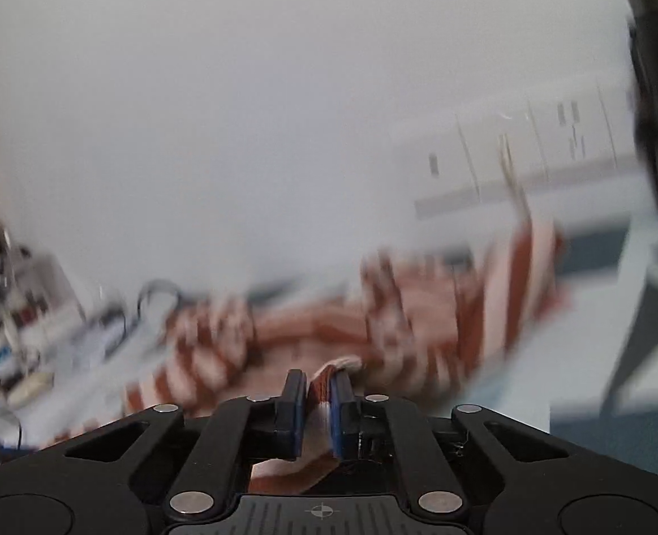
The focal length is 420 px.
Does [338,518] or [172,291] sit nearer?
[338,518]

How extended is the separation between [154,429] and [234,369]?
354 millimetres

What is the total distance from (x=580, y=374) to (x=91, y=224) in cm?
90.6

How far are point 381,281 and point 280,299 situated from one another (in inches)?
10.02

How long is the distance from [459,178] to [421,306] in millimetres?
206

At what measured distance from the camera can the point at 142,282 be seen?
81.7 cm

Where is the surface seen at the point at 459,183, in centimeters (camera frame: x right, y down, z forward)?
(15.5, -9.9, 47.7)

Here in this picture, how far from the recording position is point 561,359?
266 millimetres

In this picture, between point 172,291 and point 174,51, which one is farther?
point 172,291

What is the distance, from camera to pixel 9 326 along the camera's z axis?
874 millimetres

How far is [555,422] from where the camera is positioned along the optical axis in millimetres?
221

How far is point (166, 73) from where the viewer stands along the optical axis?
1.878ft

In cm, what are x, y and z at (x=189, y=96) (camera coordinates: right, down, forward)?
(-21.0, -26.0, 57.7)

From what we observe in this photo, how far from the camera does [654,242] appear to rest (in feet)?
1.073

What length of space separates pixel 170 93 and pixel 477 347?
0.568 meters

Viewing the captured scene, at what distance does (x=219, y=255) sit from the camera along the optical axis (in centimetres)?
69.1

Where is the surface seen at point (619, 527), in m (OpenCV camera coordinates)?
(0.043, 0.037, 0.041)

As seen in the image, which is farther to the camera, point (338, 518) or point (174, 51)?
point (174, 51)

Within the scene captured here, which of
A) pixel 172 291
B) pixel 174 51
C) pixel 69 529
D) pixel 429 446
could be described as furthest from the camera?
pixel 172 291

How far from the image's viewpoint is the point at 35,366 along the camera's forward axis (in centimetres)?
74.7

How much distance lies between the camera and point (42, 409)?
1.799 feet

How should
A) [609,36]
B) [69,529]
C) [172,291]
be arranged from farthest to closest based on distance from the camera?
[172,291]
[609,36]
[69,529]

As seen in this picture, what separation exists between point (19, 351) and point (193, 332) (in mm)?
774
